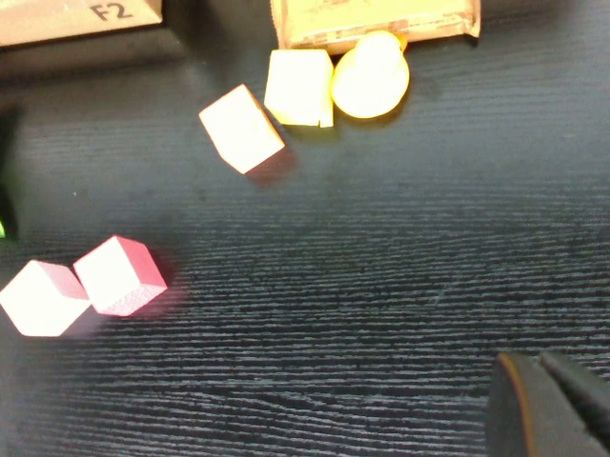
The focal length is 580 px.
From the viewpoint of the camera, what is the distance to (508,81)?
1.207 feet

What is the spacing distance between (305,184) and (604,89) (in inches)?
7.56

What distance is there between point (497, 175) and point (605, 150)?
63 mm

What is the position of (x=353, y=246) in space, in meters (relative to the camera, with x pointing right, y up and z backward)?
(0.032, -0.003, -0.371)

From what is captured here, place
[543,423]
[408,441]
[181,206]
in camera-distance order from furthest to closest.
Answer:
[181,206], [408,441], [543,423]

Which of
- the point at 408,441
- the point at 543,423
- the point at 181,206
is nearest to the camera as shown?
the point at 543,423

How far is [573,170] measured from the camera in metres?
0.35

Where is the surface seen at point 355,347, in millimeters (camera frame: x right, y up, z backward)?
(32, -66, -359)

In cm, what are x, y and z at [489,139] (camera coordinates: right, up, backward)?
(11.7, 6.4, -36.4)

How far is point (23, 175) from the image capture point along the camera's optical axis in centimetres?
44.0

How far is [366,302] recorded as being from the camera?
1.188 ft

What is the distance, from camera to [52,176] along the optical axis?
1.423 ft

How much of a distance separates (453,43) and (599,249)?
159 mm

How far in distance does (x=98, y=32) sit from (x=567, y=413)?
0.45 m

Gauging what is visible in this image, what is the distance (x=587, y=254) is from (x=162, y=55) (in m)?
0.32

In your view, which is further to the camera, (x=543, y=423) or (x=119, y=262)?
(x=119, y=262)

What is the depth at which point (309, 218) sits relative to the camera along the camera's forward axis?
0.38 m

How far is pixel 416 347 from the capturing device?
350 mm

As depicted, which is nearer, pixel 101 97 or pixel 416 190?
pixel 416 190

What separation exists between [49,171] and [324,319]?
23.7 centimetres

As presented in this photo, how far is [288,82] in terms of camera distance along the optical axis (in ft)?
1.20

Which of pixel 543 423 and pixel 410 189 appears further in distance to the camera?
pixel 410 189

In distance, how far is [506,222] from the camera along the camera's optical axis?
1.156 feet
